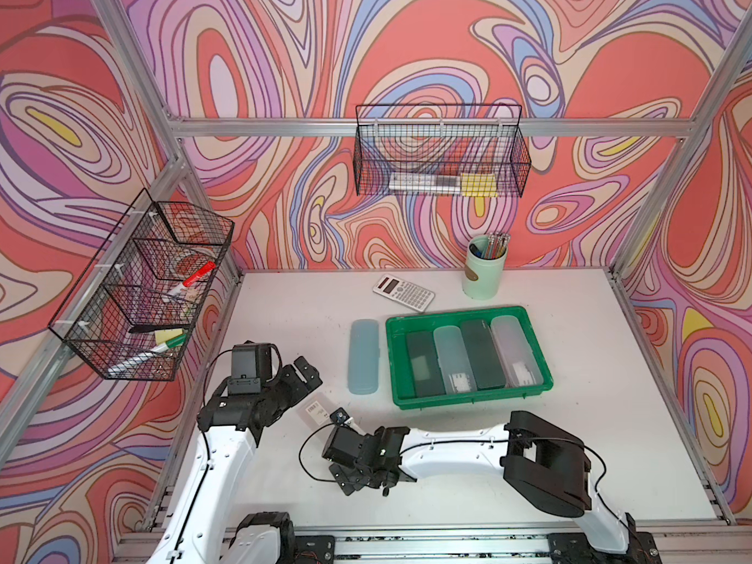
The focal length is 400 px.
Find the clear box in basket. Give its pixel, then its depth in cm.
(403, 182), 83.2 cm
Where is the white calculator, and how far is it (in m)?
(415, 297), 1.150 m
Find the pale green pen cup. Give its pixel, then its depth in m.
(483, 278), 1.099 m
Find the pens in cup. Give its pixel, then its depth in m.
(496, 243), 1.062 m
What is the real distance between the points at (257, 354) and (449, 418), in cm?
48.5
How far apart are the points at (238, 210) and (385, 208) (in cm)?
40.4
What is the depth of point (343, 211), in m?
1.117
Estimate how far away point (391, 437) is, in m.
0.649
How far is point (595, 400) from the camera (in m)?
0.961
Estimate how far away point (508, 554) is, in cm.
76.5
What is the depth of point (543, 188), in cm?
105.0
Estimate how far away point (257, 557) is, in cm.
57.2
